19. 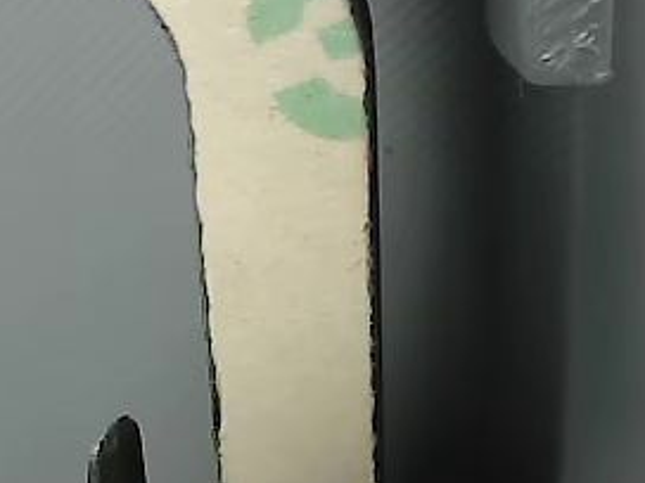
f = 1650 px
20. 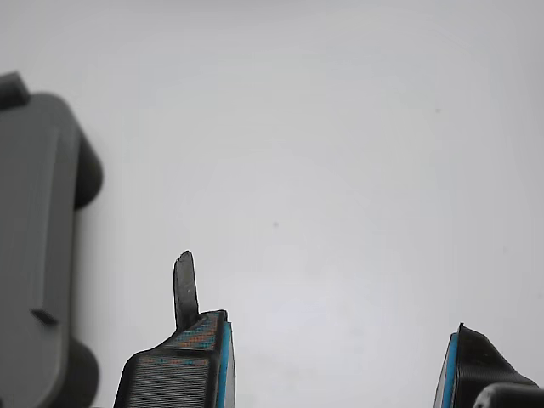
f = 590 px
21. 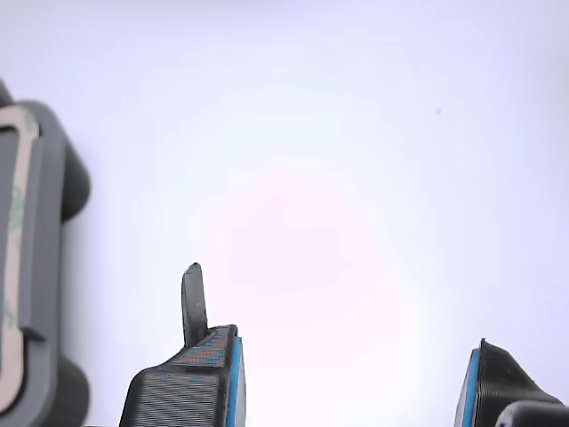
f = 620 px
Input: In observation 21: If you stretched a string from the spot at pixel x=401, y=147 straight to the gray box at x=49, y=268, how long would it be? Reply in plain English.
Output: About 19.3 centimetres, straight-line.
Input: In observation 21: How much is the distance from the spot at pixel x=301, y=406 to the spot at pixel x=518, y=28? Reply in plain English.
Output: Straight line: 27.7 centimetres.
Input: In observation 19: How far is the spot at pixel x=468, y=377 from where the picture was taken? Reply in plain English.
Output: Around 15.1 centimetres.
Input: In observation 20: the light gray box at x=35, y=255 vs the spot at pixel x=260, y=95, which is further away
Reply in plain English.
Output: The spot at pixel x=260, y=95 is more distant.
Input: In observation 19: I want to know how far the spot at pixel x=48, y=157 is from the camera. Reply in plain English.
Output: The depth is 14.5 centimetres.
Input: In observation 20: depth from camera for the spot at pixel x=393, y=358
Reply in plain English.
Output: It's roughly 27.5 centimetres from the lens.
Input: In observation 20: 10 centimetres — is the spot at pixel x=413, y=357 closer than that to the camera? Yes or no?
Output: No
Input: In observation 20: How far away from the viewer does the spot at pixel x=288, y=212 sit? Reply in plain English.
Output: I'd say 31.0 centimetres.
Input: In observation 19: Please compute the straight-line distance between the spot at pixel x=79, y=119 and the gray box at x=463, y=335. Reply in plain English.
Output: 4.0 centimetres or so.
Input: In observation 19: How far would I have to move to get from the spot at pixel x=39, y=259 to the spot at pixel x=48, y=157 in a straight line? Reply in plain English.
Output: Around 1.1 centimetres, point to point.
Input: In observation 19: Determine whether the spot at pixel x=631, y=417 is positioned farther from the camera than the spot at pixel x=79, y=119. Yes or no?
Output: Yes
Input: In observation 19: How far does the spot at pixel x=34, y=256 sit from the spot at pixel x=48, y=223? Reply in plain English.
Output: Around 0.4 centimetres.
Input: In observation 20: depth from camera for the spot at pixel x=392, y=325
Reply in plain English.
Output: It's about 28.1 centimetres away.
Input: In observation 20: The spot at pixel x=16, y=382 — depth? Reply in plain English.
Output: It's about 22.6 centimetres away.
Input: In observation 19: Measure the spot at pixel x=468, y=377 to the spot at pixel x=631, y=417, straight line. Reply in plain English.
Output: approx 6.8 centimetres
